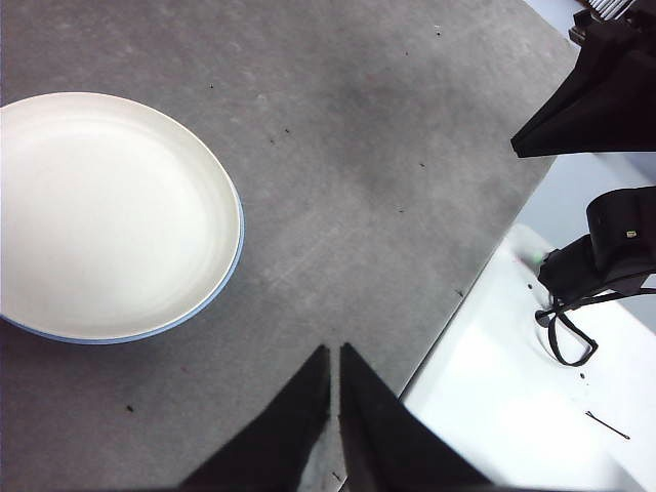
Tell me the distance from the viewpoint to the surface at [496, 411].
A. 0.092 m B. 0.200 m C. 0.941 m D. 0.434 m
D
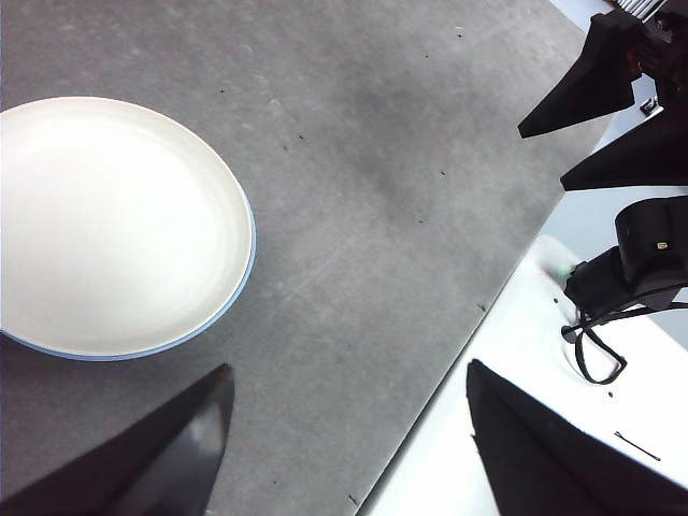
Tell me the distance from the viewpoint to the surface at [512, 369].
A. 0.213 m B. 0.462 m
B
